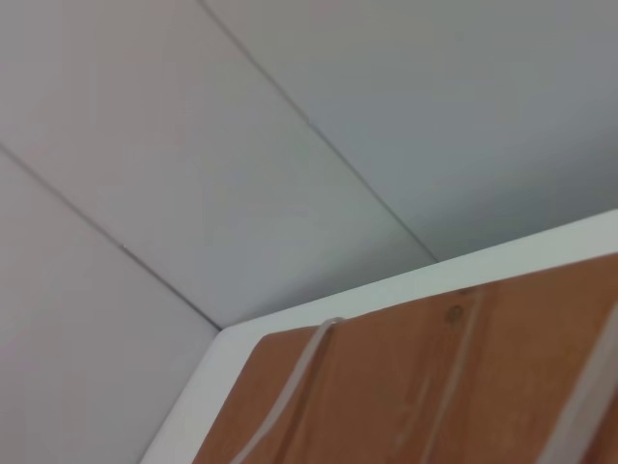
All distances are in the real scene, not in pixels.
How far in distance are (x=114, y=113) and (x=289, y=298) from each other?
14.27 inches

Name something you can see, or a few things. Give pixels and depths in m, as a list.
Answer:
- box [435, 387]: 0.275 m

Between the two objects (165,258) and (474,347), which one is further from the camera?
(165,258)

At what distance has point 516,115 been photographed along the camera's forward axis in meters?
0.513

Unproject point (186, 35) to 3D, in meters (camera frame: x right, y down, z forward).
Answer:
(-0.139, -0.214, 0.636)

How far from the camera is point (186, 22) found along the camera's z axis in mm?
629

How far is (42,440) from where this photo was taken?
0.845 meters

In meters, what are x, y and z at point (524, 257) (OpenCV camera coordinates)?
(0.183, 0.021, 0.515)

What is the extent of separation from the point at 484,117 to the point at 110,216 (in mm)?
610

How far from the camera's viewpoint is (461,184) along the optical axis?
1.992ft

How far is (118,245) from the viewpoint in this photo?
0.961 meters

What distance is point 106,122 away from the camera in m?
0.772

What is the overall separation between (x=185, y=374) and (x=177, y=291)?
0.143 m

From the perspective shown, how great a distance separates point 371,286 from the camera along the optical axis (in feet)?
2.365

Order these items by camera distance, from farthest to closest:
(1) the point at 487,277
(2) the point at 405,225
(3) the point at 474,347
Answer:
(2) the point at 405,225
(1) the point at 487,277
(3) the point at 474,347

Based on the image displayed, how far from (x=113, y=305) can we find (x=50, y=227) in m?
0.157

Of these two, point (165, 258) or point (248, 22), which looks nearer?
point (248, 22)

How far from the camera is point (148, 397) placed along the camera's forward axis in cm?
95.8
